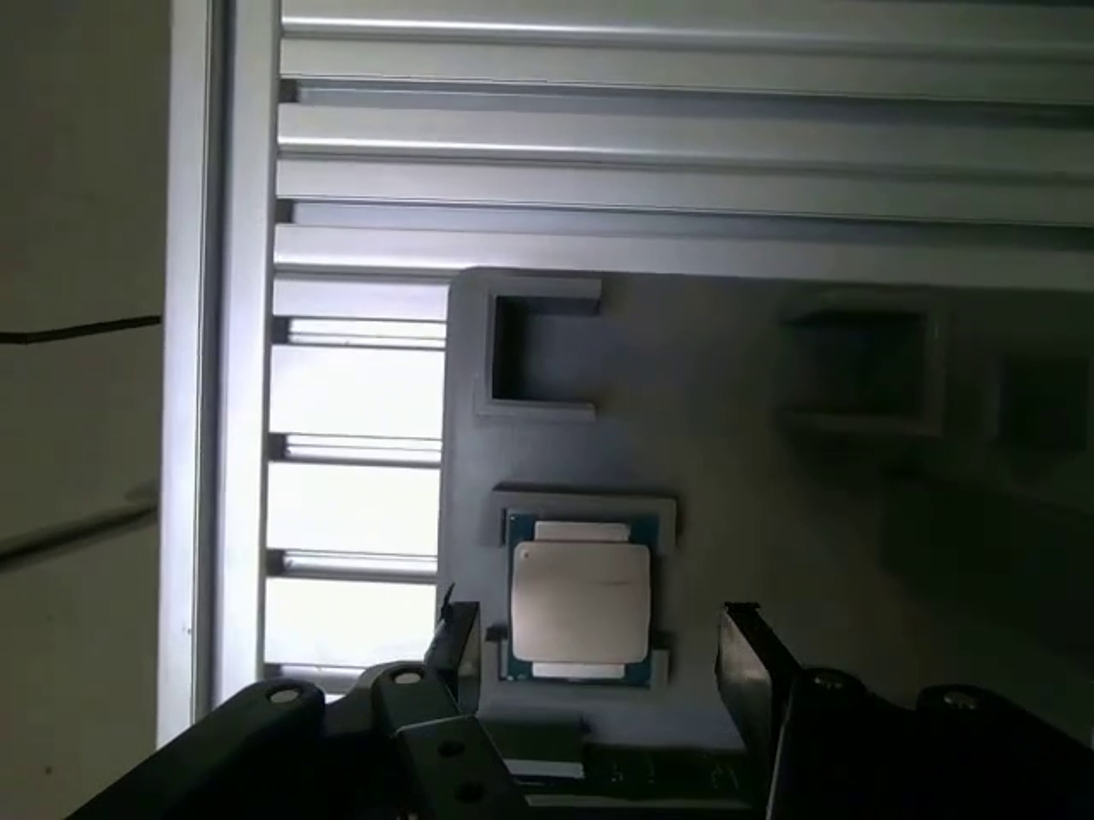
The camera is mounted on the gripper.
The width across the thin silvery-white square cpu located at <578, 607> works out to 4 cm.
